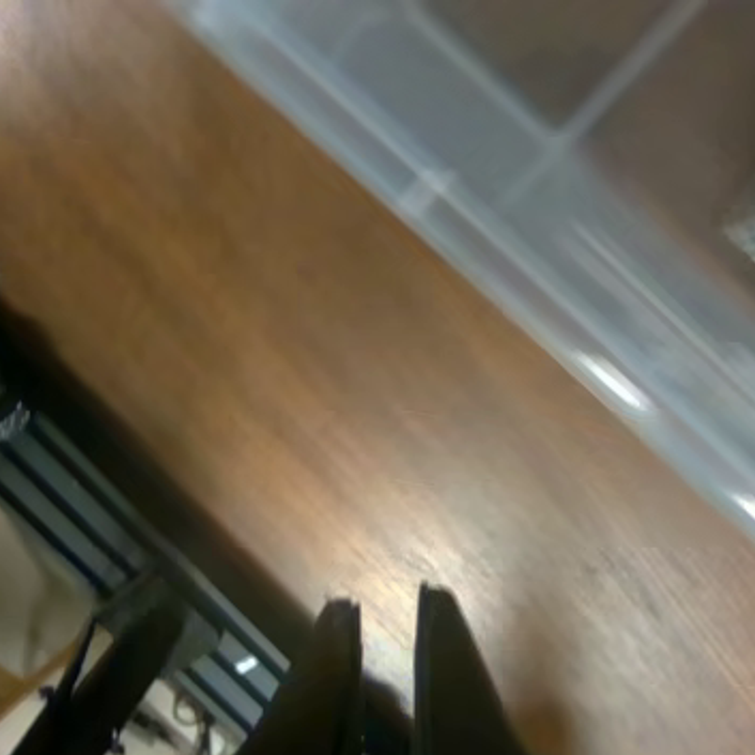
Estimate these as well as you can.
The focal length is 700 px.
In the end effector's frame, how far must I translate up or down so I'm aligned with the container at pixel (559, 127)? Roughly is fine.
up by 2 inches

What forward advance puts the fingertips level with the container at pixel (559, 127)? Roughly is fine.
~7 inches

